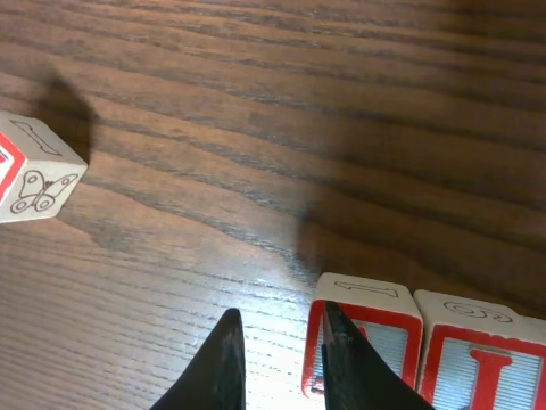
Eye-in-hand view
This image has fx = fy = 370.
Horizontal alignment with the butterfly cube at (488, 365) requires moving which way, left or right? right
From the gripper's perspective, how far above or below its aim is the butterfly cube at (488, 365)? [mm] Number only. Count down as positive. 3
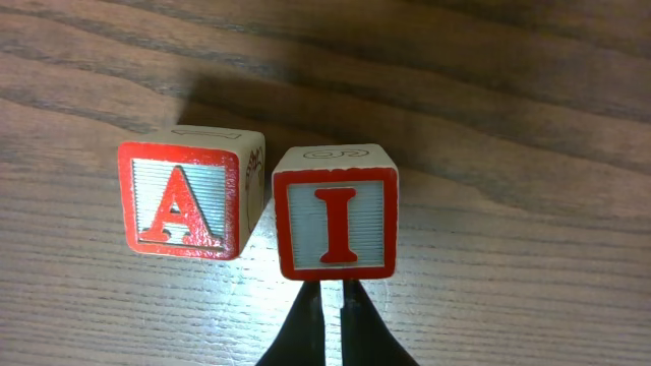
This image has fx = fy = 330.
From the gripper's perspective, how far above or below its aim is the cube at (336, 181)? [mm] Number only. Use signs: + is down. -39
